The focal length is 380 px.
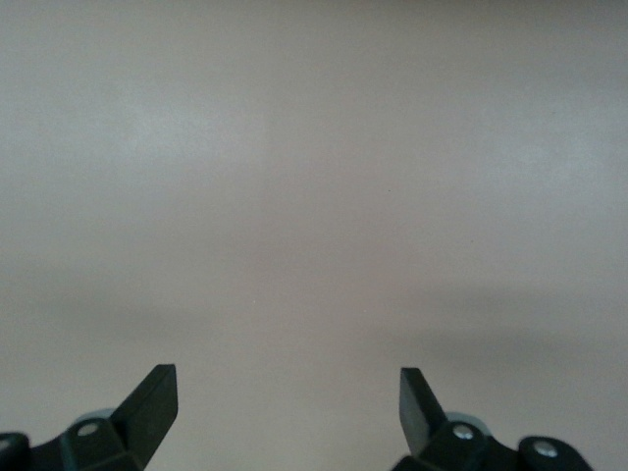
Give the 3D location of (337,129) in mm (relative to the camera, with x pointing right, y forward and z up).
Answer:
(27, 504, 143)

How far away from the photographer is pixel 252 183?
20.41 inches

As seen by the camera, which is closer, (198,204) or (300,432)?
(198,204)

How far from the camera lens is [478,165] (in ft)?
1.65

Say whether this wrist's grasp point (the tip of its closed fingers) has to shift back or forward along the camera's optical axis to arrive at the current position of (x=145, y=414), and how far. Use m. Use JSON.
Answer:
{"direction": "back", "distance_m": 0.042}

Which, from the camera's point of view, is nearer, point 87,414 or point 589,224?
point 589,224

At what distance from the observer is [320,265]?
0.53 m

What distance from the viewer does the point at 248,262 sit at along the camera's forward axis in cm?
53.3

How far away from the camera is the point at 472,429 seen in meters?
0.10

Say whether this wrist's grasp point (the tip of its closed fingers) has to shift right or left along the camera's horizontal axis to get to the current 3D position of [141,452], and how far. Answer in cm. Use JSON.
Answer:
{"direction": "left", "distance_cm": 4.5}

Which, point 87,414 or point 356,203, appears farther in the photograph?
point 87,414

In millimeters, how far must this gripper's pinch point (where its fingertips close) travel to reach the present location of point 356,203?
373

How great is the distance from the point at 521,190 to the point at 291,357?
391 millimetres

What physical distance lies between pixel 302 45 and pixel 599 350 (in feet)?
1.91

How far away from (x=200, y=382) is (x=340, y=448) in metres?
0.23

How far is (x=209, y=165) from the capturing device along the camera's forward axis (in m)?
0.52

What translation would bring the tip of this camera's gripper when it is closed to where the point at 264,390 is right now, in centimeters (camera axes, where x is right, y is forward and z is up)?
(-6.6, 39.2, -16.5)

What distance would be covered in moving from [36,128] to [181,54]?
0.23 m

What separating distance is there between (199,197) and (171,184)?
4.3 cm

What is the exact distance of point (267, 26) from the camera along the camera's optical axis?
49.1 cm

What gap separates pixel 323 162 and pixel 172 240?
238 mm

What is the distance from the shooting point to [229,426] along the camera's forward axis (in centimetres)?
56.6

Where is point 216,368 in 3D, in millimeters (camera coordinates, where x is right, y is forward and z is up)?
(-147, 555, -193)

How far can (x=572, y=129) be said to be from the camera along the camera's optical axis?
1.608 feet

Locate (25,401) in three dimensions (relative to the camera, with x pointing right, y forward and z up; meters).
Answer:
(-0.446, 0.576, -0.252)
